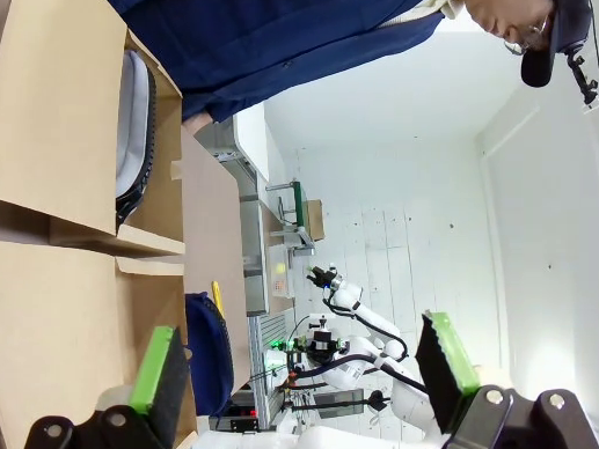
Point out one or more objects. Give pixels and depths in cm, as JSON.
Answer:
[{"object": "box", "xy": [52, 147], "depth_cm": 27.4}]

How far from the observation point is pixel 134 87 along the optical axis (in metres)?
0.423

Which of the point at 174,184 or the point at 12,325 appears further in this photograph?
the point at 174,184

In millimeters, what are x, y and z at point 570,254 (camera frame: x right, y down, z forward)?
(1762, 192, 2331)

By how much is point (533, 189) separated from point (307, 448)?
2672 millimetres

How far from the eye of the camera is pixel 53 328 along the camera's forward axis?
0.802ft

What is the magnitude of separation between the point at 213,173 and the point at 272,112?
8.067ft

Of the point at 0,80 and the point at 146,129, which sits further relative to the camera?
the point at 146,129

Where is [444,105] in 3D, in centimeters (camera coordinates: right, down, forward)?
(120.9, -98.1, 326.0)

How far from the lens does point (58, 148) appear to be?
282 mm

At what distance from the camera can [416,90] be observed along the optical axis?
10.043 feet

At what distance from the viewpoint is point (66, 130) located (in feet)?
0.965

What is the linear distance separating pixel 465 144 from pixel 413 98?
90.6 centimetres

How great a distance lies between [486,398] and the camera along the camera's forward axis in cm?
9.1

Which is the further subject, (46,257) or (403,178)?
(403,178)

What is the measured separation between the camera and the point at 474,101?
10.390 feet

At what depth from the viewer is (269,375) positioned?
200.1cm

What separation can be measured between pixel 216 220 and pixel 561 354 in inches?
101.52
